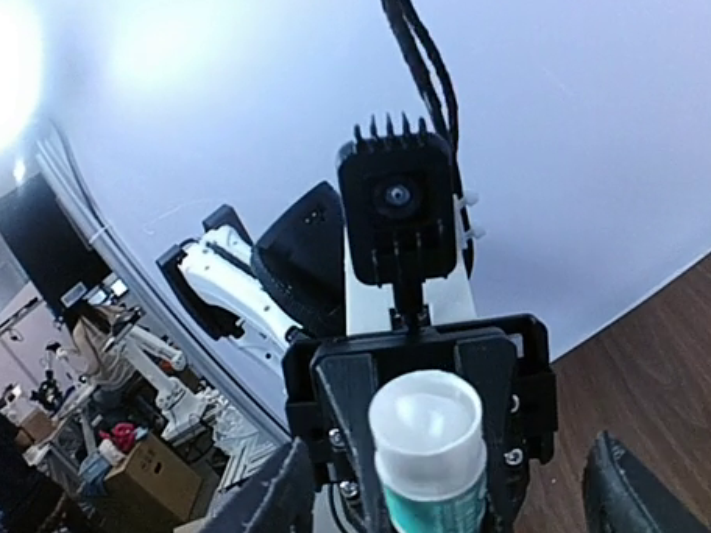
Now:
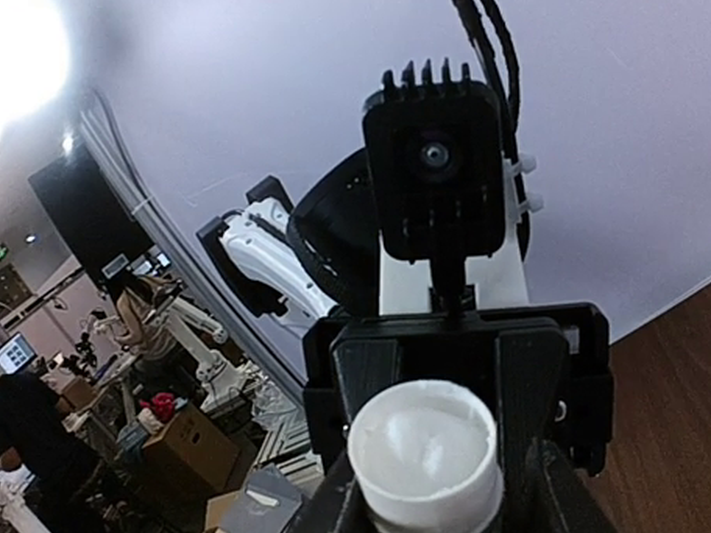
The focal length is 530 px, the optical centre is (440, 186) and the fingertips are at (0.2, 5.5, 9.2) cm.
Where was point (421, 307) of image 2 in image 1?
[383, 326]
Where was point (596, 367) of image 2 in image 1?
[539, 367]
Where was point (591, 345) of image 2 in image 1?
[534, 349]
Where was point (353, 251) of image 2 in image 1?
[312, 278]
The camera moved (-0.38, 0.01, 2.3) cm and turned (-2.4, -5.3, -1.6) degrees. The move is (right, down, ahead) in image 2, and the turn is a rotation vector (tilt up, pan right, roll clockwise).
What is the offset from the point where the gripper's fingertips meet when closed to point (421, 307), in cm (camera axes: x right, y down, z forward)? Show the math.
In image 1: (383, 326)
Lens distortion: too large to triangulate
Estimated depth ≈ 17.1 cm
Right of the camera = (x − centre x) × depth / focal length = (421 − 440) × 17.1 / 530 = -0.6 cm
Down from the camera = (y − centre y) × depth / focal length = (307 − 186) × 17.1 / 530 = 3.9 cm
From the fingertips = (right, down, depth) − fingertips = (-0.6, 3.9, 17.1) − (0.2, 5.5, 9.2) = (-0.8, -1.6, 7.9) cm
Is that point where the fingertips would close? no
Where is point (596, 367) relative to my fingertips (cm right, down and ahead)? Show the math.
In image 1: (539, 367)
Lens distortion: too large to triangulate
Estimated depth ≈ 16.1 cm
Right of the camera ≈ 5.1 cm
Down from the camera ≈ 5.9 cm
From the fingertips = (right, down, depth) − fingertips = (5.1, 5.9, 16.1) − (0.2, 5.5, 9.2) = (4.9, 0.4, 6.9) cm
Is that point where the fingertips would close? no
